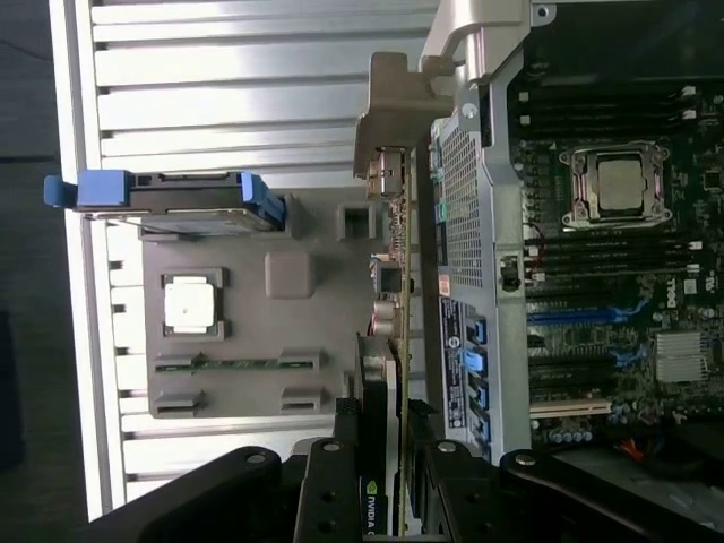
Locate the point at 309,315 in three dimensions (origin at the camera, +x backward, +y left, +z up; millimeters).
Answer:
(-411, 47, -35)

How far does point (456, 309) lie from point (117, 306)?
1.029ft

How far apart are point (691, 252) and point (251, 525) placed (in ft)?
1.492

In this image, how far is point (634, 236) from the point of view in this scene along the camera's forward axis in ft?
1.311

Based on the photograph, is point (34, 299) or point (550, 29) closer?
point (550, 29)

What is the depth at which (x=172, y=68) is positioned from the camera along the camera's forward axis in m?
0.408

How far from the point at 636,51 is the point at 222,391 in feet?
1.451

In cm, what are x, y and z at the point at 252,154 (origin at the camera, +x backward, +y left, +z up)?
(-41.2, 10.0, 11.3)

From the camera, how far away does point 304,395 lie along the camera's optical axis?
1.291 feet

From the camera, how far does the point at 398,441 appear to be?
0.137m

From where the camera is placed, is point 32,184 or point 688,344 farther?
point 32,184

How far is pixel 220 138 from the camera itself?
411 millimetres

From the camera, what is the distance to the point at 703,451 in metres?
0.339

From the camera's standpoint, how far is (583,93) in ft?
1.294

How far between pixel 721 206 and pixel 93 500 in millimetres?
645

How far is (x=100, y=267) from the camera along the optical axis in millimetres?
408

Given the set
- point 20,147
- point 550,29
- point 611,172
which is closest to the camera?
point 550,29

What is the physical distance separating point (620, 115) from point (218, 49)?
1.214 feet

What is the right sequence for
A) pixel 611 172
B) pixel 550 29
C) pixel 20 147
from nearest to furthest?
pixel 550 29 < pixel 611 172 < pixel 20 147

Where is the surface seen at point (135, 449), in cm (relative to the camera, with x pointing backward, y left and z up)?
(-41.7, 21.3, -16.3)

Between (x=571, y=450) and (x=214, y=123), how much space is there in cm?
44.3

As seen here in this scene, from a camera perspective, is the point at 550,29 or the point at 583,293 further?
the point at 583,293

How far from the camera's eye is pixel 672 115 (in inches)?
15.52
